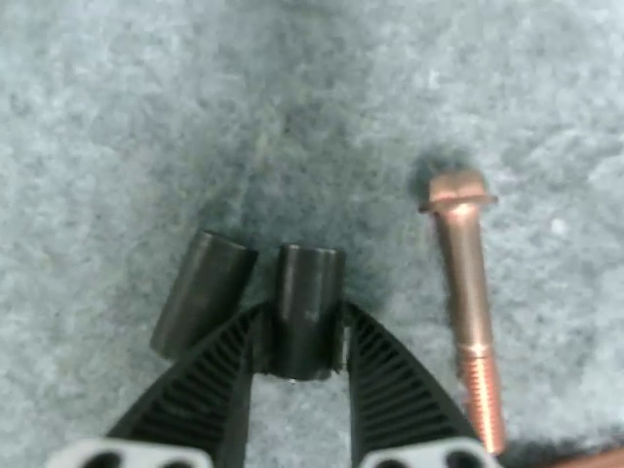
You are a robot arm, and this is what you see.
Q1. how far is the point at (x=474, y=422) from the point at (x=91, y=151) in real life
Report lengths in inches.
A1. The vector from the point at (x=91, y=151) to the point at (x=474, y=422) has a length of 5.2 inches.

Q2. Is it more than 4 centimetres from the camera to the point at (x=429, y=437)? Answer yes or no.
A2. Yes.

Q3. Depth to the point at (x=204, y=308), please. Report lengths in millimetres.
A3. Looking through the camera, the point at (x=204, y=308) is about 115 millimetres away.

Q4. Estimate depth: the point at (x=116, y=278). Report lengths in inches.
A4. Measured from the camera, the point at (x=116, y=278) is 5.0 inches away.

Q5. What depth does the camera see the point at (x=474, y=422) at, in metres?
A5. Seen from the camera, the point at (x=474, y=422) lies at a depth of 0.119 metres.

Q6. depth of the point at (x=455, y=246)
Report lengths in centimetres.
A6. The point at (x=455, y=246) is at a depth of 11.8 centimetres.

